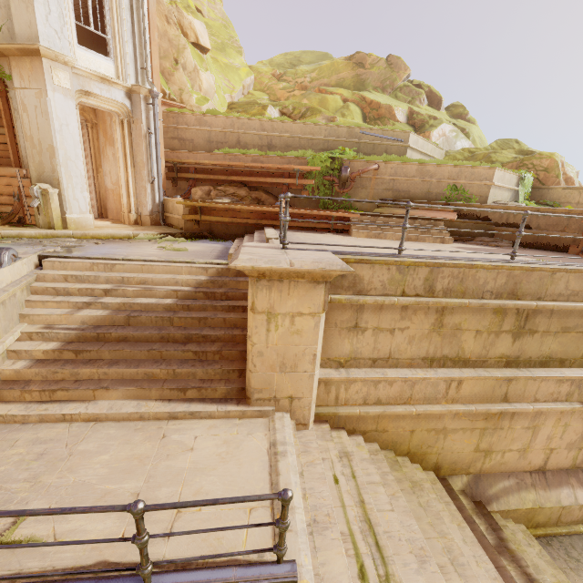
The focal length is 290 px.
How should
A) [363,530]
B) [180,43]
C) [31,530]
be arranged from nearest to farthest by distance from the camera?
[31,530] < [363,530] < [180,43]

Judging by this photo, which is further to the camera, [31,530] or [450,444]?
[450,444]

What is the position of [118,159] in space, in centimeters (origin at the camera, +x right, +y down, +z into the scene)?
(-616, -470, 1041)

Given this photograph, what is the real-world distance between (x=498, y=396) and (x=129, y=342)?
715 centimetres

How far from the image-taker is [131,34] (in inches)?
369

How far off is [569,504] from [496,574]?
3.58 metres

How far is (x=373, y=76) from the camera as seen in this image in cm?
2120

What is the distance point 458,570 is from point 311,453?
256 cm

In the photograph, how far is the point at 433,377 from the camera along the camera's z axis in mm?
5441

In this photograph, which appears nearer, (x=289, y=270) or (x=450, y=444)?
(x=289, y=270)

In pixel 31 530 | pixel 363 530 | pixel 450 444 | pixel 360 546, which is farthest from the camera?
pixel 450 444

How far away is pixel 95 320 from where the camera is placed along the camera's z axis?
536 centimetres

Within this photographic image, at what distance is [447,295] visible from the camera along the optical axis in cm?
521

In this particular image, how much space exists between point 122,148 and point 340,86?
1774 cm

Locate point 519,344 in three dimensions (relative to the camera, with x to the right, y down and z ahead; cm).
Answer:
(447, 104, 571)

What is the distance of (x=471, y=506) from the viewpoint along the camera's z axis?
5.92 meters

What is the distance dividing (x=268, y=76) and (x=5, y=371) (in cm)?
2501

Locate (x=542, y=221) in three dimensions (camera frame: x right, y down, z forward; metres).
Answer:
(7.59, -2.11, 8.81)

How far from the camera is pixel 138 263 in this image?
6.31 m

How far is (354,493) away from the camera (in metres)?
4.33

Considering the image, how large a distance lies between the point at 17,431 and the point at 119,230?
677 centimetres

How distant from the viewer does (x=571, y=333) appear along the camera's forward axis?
5.77 m

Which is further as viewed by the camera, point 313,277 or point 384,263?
point 384,263
